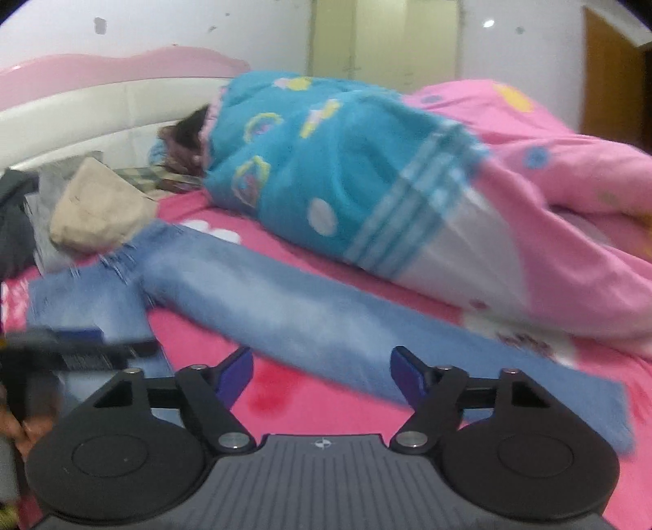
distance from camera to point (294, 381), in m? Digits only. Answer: 0.303
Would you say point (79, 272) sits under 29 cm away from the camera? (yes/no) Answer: No.
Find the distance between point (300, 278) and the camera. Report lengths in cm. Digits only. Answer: 45.8
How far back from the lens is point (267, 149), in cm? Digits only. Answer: 58.3
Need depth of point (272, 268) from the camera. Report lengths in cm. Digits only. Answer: 47.6
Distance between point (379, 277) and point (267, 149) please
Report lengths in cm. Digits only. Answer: 35.6
